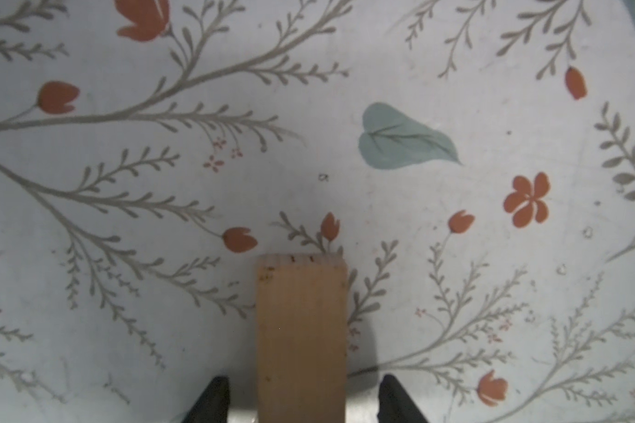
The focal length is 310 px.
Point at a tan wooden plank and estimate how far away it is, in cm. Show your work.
Position in the image: (293, 398)
Edges: (257, 374), (345, 374)
Apparent size = 345 − 257 = 88 px
Actual size ≈ 2.3 cm
Depth = focal length × actual size / apparent size = 310 × 2.3 / 88 = 8.1 cm
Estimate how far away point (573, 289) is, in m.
0.102
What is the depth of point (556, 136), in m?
0.097
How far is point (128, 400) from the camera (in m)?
0.094
